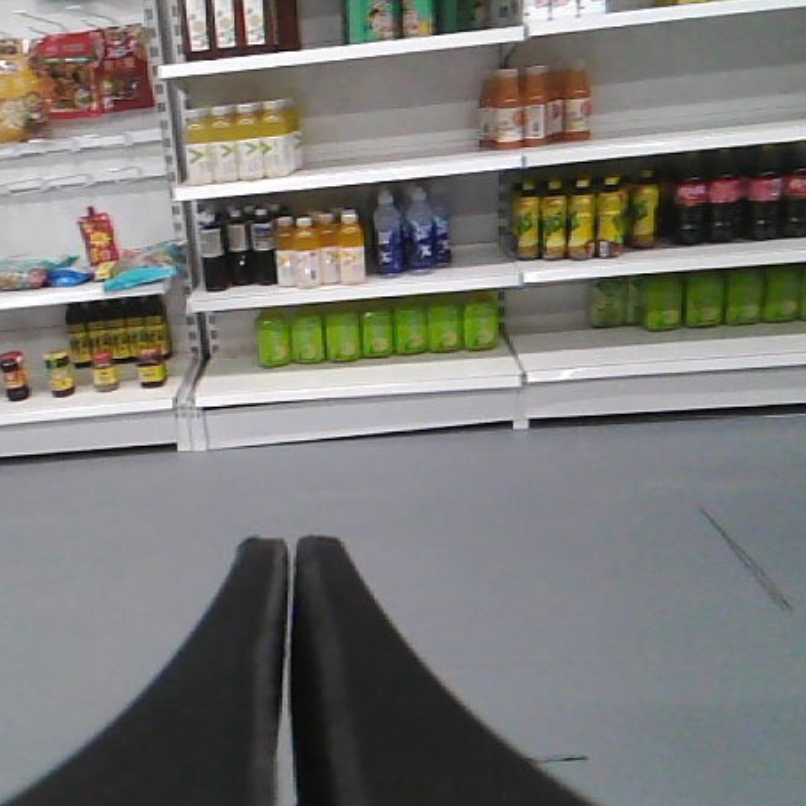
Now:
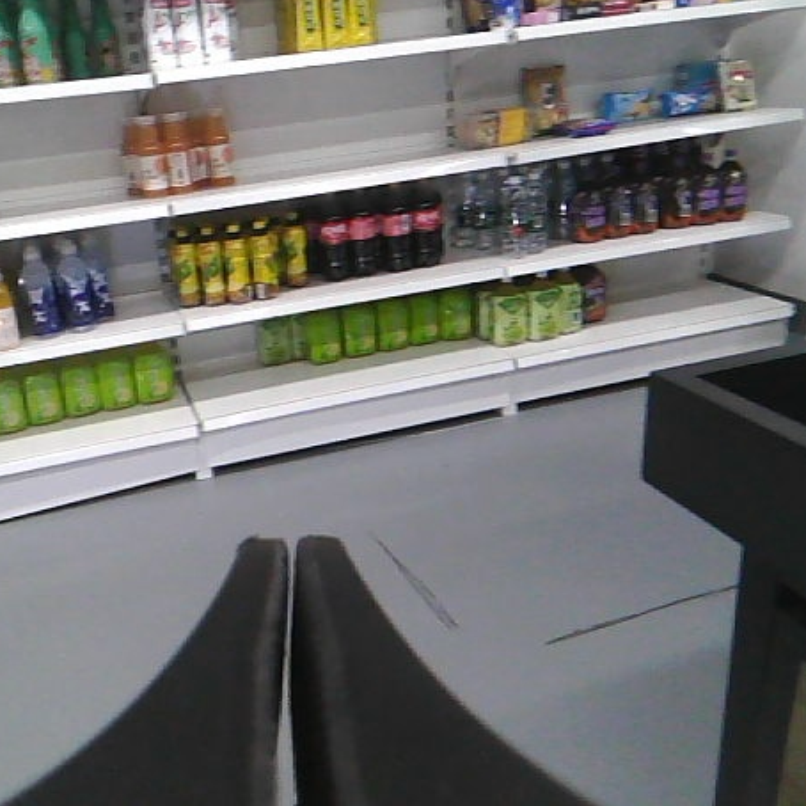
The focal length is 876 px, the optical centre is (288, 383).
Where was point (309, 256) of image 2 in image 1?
[659, 217]
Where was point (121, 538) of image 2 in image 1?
[438, 469]
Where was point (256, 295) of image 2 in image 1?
[598, 253]
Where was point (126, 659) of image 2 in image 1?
[441, 571]
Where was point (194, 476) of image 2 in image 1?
[511, 425]
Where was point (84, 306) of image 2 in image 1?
[426, 250]
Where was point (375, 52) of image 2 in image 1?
[765, 4]
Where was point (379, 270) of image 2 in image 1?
[737, 237]
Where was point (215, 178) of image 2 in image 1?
[570, 132]
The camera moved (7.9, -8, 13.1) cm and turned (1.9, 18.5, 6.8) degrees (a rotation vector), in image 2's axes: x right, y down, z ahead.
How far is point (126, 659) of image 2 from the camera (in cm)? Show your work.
Match in image 1: (441, 571)
Lens distortion: small
Without the rotation = (441, 571) rotated by (-1.9, -18.5, -6.8) degrees = (179, 598)
Disparity in y = 598 - 659 = -61 px
Pixels from centre = 598 - 383 = 215 px
Depth = (focal length × move down - pixels from centre × move ahead) / disparity = (876 × (-8) - 215 × 13.1) / (-61) = (-7008 - 2816.5) / (-61) = -9824.5 / (-61) = 161.1 cm
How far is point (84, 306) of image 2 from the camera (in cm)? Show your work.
Match in image 1: (426, 250)
Lens distortion: small
Without the rotation = (426, 250) rotated by (-1.9, -18.5, -6.8) degrees = (126, 281)
Disparity in x = 126 - 84 = 42 px
Pixels from centre = 126 - 288 = -162 px
Depth = (focal length × move right - pixels from centre × move ahead) / disparity = (876 × 7.9 - (-162) × 13.1) / 42 = (6920.4 - (-2122.2)) / 42 = 9042.6 / 42 = 215.3 cm
